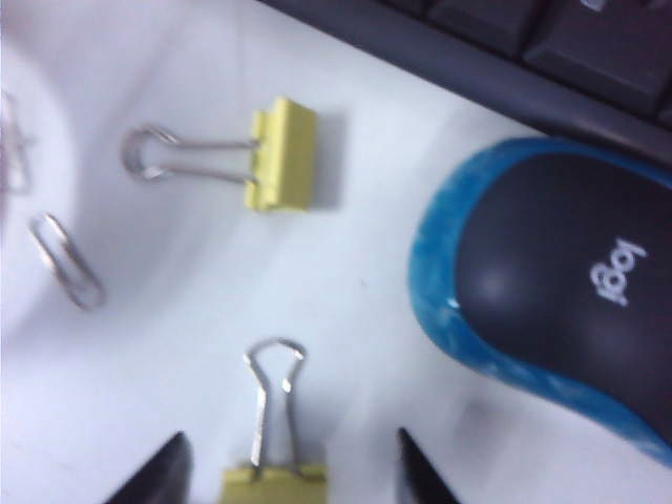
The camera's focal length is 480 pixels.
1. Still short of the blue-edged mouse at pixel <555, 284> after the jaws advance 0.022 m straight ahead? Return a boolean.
false
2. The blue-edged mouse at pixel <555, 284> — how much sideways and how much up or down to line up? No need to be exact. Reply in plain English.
0.05 m to the right and 0.03 m up in the gripper's frame.
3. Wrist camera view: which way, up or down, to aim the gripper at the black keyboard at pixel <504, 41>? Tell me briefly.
Up, in the camera frame.
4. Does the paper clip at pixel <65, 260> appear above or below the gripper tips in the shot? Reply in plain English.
In the shot, the paper clip at pixel <65, 260> is above the gripper tips.
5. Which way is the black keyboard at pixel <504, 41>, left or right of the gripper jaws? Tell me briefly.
Right, I think.
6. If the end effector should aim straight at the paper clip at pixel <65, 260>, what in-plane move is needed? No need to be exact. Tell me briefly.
I'd say 0.06 m to the left and 0.02 m up.
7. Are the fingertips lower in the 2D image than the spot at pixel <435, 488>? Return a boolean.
False.
